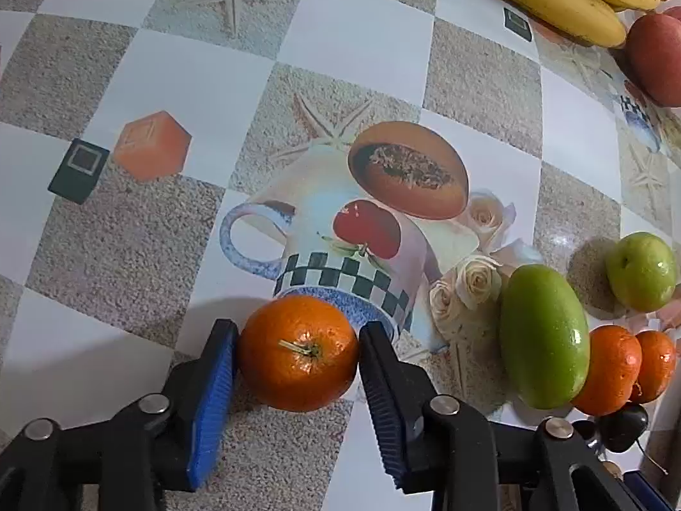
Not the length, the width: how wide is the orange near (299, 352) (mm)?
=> 35
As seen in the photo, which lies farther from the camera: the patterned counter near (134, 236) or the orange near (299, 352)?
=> patterned counter
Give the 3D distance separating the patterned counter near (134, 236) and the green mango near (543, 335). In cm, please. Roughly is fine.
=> 15
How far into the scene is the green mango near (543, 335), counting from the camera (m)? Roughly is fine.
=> 0.11
